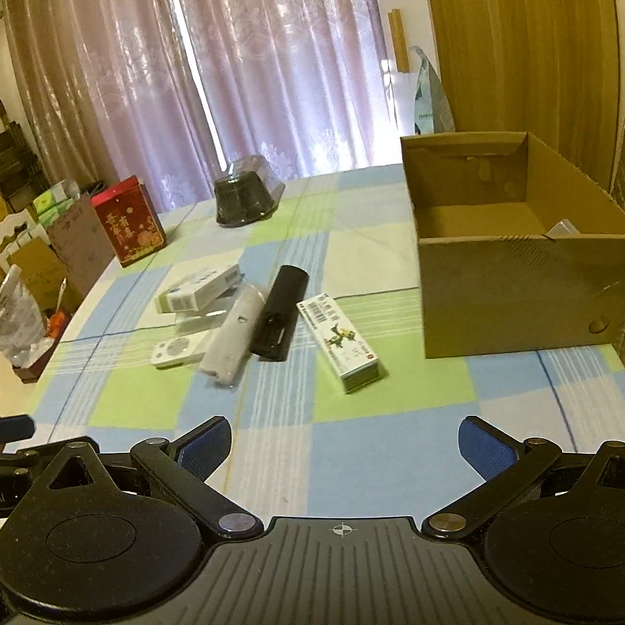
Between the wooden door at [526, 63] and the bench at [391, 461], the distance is 833 mm.
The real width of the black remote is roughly 42 mm.
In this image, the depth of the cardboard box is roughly 271 mm.
